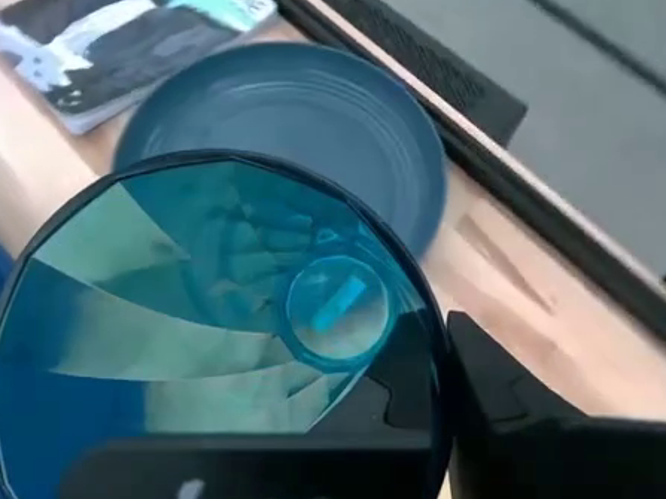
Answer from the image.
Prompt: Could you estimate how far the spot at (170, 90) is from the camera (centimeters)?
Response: Estimated at 40.9 cm.

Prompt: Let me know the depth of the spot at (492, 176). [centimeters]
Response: Roughly 39.9 cm from the viewpoint.

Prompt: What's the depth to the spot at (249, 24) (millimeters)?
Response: I'd estimate 464 mm.

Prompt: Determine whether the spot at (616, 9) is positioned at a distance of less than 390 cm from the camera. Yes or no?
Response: yes

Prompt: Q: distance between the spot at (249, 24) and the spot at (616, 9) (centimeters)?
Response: That's roughly 197.1 cm.

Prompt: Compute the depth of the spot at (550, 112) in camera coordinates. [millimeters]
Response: About 1605 mm from the camera.

